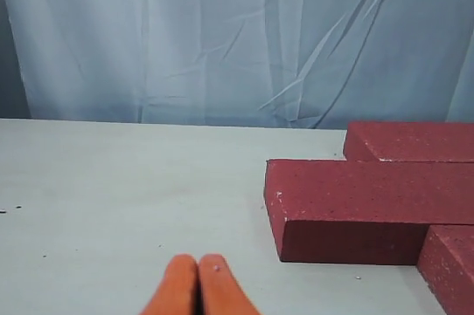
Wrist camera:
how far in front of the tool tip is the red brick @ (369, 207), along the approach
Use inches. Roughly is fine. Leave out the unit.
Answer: 10
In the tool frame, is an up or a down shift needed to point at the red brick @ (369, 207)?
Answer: down
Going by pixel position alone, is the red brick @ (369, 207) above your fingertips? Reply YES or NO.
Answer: YES.
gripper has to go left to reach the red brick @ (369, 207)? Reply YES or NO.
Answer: NO.
